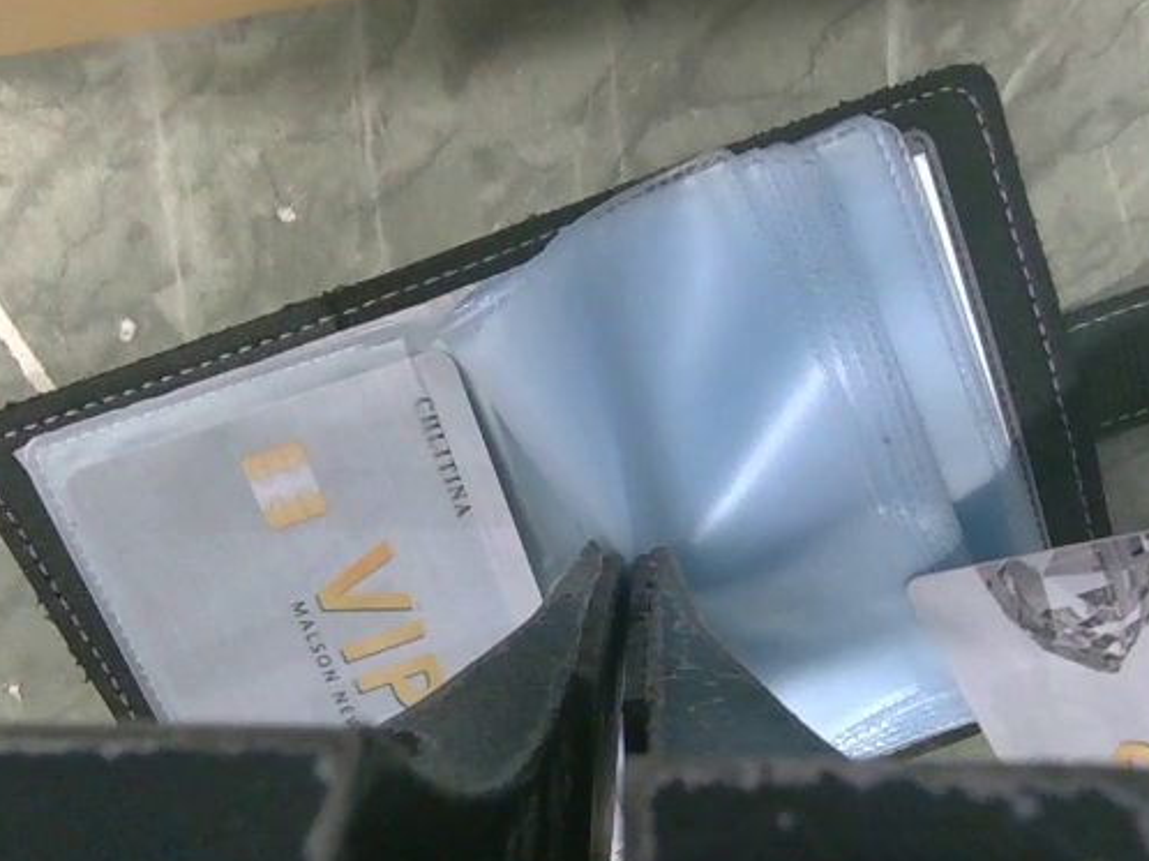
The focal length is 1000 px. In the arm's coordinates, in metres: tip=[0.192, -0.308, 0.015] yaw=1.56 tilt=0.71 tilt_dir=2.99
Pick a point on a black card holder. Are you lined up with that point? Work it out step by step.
Black card holder: pixel (1113, 368)
Going straight down, the gripper lands at: (628, 549)
Error right in the image ≈ 0.077 m
Error up in the image ≈ 0.029 m
Image right, in the arm's axes = (cos(yaw), sin(yaw)) = (cos(1.56), sin(1.56)) = (0.011, 1.000)
Image up, in the arm's axes = (-sin(yaw), cos(yaw)) = (-1.000, 0.011)
Move = error right × image right + error up × image up = 0.077 × (0.011, 1.000) + 0.029 × (-1.000, 0.011) = (-0.028, 0.077) m
New position = tip + move = (0.192, -0.308) + (-0.028, 0.077) = (0.164, -0.231) m
Distance to move = √((-0.028)² + 0.077²) = 0.082 m
Lined up (within 0.02 m)? 0.082 ≥ 0.02, so no
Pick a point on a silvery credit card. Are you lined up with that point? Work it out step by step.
Silvery credit card: pixel (291, 536)
Going straight down, the gripper lands at: (628, 549)
Error right in the image ≈ -0.050 m
Error up in the image ≈ 0.003 m
Image right, in the arm's axes = (cos(yaw), sin(yaw)) = (cos(1.56), sin(1.56)) = (0.011, 1.000)
Image up, in the arm's axes = (-sin(yaw), cos(yaw)) = (-1.000, 0.011)
Move = error right × image right + error up × image up = -0.050 × (0.011, 1.000) + 0.003 × (-1.000, 0.011) = (-0.004, -0.050) m
New position = tip + move = (0.192, -0.308) + (-0.004, -0.050) = (0.188, -0.358) m
Distance to move = √((-0.004)² + (-0.050)²) = 0.050 m
Lined up (within 0.02 m)? 0.050 ≥ 0.02, so no
